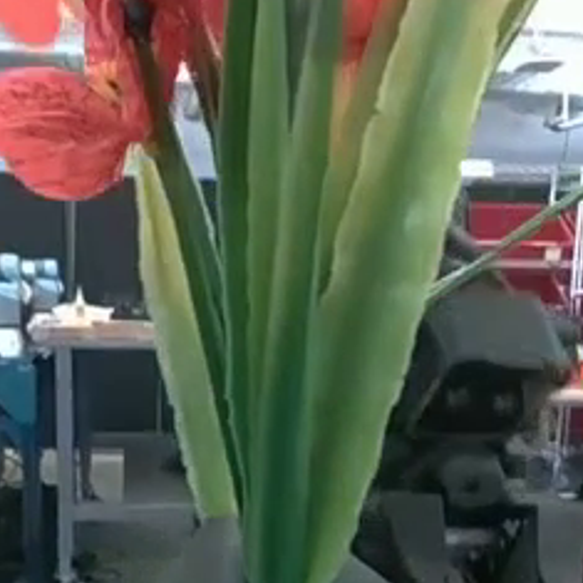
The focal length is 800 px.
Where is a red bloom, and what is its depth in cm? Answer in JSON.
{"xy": [48, 122], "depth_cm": 11.6}
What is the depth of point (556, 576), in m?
0.250
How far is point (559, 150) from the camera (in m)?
4.532
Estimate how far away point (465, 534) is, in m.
0.274
